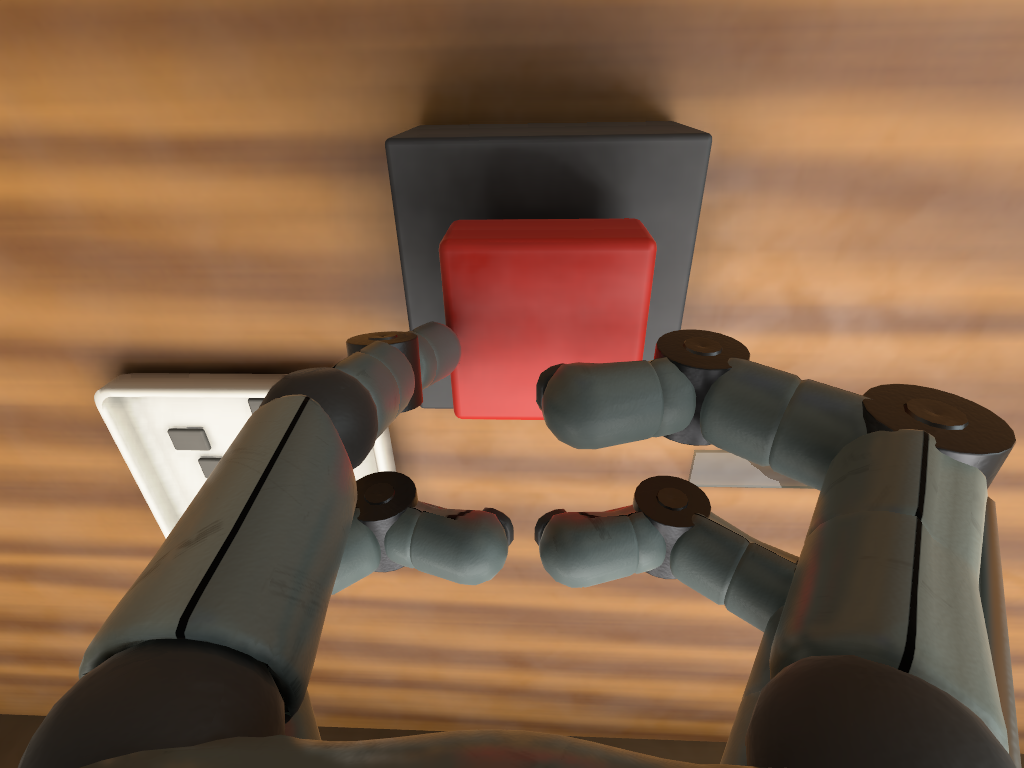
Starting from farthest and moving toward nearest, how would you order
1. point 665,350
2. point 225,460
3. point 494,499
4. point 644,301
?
point 494,499
point 644,301
point 665,350
point 225,460

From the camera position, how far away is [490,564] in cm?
10.4

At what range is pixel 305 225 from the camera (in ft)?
0.724

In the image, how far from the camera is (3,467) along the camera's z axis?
0.303 m

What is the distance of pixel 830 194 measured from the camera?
205mm

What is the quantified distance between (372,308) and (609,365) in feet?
0.578

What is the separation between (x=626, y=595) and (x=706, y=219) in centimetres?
24.4

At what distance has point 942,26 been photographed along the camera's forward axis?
0.176 meters

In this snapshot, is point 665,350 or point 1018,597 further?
point 1018,597

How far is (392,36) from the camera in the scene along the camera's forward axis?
184 millimetres

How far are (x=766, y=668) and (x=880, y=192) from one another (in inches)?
7.99

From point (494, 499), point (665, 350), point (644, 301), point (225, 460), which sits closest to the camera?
point (225, 460)

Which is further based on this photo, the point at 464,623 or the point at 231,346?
the point at 464,623

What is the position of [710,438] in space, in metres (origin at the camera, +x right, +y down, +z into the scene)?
(0.035, 0.009, 0.089)

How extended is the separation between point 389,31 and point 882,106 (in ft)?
0.599

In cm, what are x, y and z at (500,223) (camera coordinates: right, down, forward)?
(-0.3, -4.7, 14.8)

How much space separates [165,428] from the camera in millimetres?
276

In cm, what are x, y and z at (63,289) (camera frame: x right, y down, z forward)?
(-21.2, -4.5, 24.1)

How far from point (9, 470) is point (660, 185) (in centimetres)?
39.1

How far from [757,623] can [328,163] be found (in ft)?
0.697

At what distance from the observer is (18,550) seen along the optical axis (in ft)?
1.120

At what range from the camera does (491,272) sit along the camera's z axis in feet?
0.450

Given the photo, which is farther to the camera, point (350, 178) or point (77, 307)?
point (77, 307)
